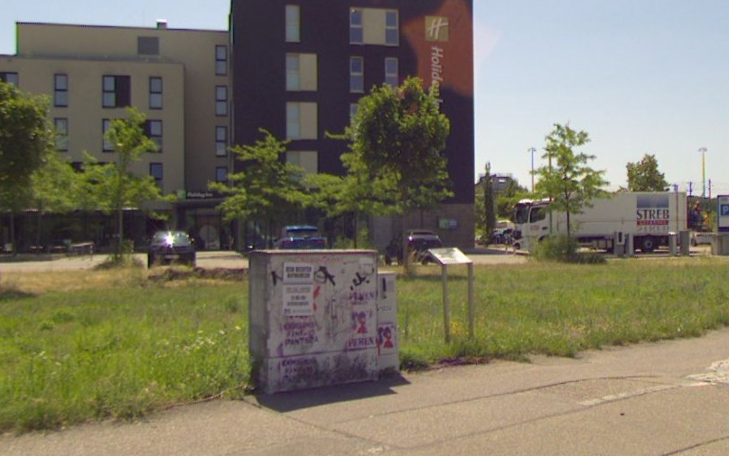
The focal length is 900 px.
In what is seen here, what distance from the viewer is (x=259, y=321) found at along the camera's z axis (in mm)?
7432

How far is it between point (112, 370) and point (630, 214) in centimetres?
4383

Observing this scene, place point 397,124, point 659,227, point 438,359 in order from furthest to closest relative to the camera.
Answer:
point 659,227, point 397,124, point 438,359

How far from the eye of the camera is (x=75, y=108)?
2517 inches

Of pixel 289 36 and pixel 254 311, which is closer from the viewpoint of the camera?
pixel 254 311

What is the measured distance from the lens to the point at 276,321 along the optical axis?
7354mm

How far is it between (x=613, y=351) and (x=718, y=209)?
38.6 metres

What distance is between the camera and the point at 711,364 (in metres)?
8.84

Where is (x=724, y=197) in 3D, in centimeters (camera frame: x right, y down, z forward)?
(1857, -151, 4504)

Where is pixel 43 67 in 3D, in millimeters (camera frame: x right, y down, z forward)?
(-22187, -10779, 63604)

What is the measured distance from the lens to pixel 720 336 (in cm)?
1098

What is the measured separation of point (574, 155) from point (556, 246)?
12.5 ft

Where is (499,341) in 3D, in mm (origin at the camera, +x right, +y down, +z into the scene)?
(1420, 1148, 9350)

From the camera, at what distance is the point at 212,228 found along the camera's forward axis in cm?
6250

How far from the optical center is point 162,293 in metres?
18.7

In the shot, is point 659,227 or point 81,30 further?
point 81,30

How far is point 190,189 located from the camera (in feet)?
203

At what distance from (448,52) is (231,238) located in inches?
715

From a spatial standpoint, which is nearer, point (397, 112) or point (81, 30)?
point (397, 112)

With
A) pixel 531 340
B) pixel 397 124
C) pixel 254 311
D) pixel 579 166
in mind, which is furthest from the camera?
pixel 579 166

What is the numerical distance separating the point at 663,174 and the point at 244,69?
89.4 ft

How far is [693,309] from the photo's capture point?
43.5ft

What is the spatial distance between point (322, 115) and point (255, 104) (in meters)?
4.17
